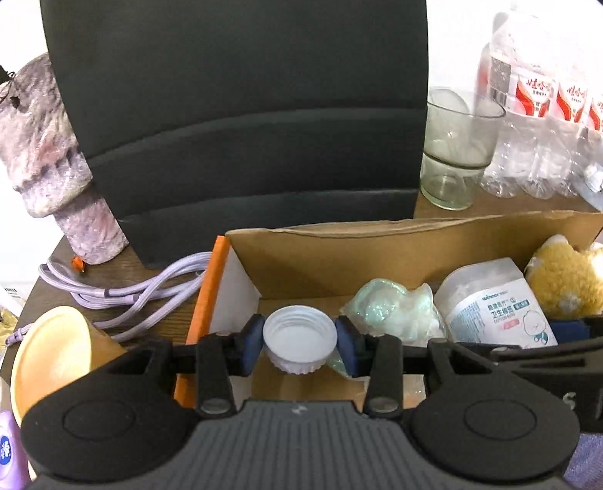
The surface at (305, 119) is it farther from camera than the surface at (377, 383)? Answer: yep
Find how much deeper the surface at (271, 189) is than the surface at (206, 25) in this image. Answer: about 3.2 in
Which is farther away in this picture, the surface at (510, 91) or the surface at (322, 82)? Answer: the surface at (510, 91)
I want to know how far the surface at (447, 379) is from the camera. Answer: about 2.6 in
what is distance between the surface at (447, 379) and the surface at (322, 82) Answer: about 6.0 in
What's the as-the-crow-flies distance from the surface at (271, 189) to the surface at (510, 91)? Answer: about 9.3 in
